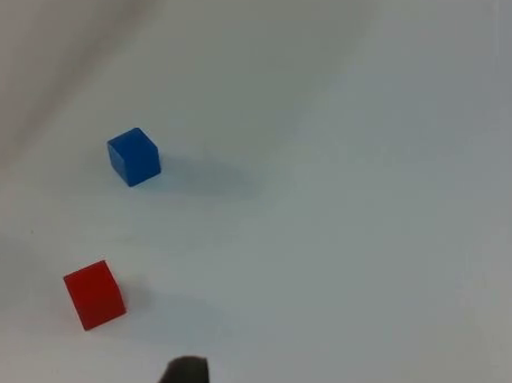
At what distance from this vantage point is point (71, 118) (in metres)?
0.59

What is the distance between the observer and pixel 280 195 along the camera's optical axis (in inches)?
20.67

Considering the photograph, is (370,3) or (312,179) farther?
(370,3)

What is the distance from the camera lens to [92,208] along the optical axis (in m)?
0.52

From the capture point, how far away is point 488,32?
66.0 centimetres

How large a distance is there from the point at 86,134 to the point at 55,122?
0.105 feet

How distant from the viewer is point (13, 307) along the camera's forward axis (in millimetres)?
460

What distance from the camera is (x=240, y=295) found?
463mm

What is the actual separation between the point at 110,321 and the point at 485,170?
1.006 ft

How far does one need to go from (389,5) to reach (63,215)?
1.276ft

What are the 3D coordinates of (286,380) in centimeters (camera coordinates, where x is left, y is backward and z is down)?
(-1.9, -42.0, 11.8)

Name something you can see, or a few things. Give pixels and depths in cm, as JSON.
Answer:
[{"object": "small red cube", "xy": [96, 293], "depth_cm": 43.4}, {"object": "small blue cube", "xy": [134, 154], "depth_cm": 51.6}]

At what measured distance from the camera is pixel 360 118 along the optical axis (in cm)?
58.3

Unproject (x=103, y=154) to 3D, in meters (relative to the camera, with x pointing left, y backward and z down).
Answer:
(0.125, -0.560, -0.031)

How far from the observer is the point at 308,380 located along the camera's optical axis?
42.0 centimetres

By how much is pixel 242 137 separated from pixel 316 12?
0.625ft

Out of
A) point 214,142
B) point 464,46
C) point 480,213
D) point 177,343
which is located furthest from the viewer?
point 464,46

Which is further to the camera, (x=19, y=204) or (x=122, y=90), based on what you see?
(x=122, y=90)
